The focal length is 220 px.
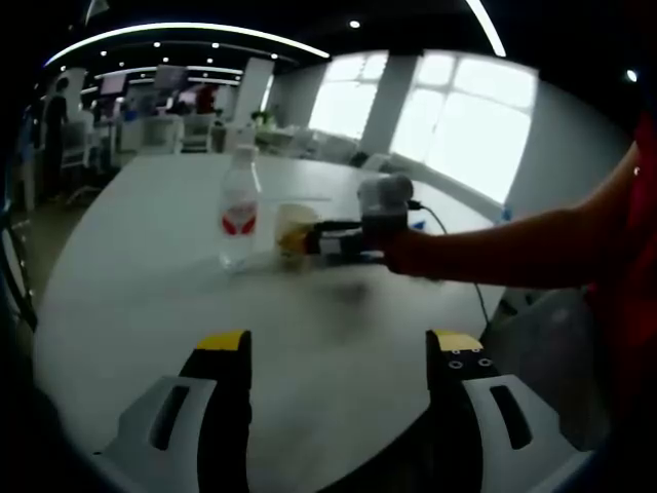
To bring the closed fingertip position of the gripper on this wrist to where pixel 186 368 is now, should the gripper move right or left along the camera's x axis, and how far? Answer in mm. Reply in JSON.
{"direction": "left", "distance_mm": 60}

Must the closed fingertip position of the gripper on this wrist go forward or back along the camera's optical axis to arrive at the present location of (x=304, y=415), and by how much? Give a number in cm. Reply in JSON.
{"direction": "forward", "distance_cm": 2.9}

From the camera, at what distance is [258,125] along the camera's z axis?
286.5cm

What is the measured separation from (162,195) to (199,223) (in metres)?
0.196

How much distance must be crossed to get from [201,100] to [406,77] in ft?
15.775

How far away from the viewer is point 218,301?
240 millimetres

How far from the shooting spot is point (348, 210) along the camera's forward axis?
65.8 cm

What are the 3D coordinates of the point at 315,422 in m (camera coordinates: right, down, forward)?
(-0.020, 0.167, 0.149)

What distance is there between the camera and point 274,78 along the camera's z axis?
497.1 centimetres

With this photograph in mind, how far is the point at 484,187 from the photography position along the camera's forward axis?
1.971 m

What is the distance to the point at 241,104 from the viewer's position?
428.6 cm

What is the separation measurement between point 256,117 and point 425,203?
3.021 meters

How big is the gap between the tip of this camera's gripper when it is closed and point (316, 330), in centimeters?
14.4

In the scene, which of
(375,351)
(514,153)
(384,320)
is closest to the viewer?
(375,351)

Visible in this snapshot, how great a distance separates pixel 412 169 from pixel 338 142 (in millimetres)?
1023

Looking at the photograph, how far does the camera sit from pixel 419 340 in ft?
0.905

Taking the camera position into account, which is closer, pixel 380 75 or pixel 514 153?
pixel 514 153

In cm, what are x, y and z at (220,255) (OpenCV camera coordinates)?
(-17.2, 2.0, 28.7)

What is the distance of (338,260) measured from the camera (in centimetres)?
40.5

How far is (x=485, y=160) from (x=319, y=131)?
218.5cm

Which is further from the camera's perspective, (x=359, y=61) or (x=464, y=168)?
(x=359, y=61)

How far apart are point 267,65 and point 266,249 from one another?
6.052 meters

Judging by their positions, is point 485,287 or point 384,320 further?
point 485,287

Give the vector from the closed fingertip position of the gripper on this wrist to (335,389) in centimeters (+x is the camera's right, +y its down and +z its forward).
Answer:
(0.0, 10.2, 6.3)

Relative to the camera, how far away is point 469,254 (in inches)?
9.30

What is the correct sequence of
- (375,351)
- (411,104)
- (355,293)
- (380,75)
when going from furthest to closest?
1. (380,75)
2. (411,104)
3. (355,293)
4. (375,351)

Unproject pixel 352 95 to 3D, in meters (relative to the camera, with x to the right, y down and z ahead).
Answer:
(0.269, -2.606, 3.256)
